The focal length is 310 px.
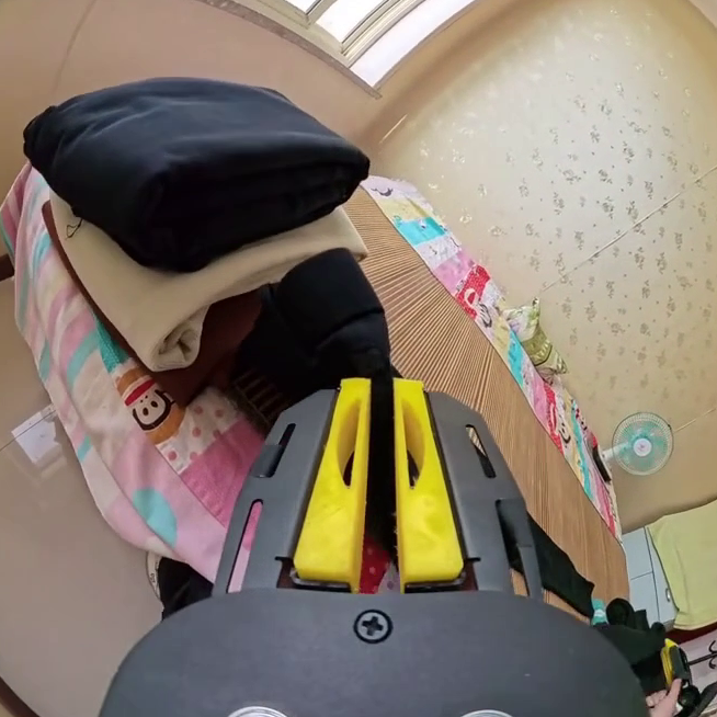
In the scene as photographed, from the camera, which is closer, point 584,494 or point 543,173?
point 584,494

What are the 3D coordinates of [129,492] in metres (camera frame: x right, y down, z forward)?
(-0.255, 0.139, 0.268)

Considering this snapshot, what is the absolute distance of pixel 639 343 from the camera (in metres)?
1.467

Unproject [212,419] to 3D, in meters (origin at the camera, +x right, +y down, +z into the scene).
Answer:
(-0.160, 0.063, 0.314)

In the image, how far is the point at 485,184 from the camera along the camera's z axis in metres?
1.594

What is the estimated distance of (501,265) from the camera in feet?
5.645

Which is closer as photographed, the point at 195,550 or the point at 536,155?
the point at 195,550

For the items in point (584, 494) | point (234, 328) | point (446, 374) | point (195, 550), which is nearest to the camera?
point (195, 550)

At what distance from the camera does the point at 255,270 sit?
12.55 inches

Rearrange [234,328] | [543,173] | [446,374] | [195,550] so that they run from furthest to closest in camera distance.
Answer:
[543,173] > [446,374] > [234,328] > [195,550]

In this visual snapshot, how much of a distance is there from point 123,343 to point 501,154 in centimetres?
200.4

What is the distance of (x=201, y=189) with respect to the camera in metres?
0.203

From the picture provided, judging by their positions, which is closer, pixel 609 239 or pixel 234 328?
pixel 234 328

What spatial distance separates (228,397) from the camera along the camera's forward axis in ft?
1.116

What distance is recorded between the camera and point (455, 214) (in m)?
1.733

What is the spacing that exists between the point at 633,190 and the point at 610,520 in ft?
6.207

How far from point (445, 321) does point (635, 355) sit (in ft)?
5.310

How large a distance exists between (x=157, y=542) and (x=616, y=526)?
208.1 centimetres

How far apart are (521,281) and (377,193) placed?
1055mm

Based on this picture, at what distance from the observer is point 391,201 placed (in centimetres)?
127.4

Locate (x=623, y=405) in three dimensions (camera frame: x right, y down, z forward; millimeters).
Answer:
(1827, 288, 1639)

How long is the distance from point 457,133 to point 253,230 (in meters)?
1.890

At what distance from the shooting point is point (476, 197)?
1.645 m
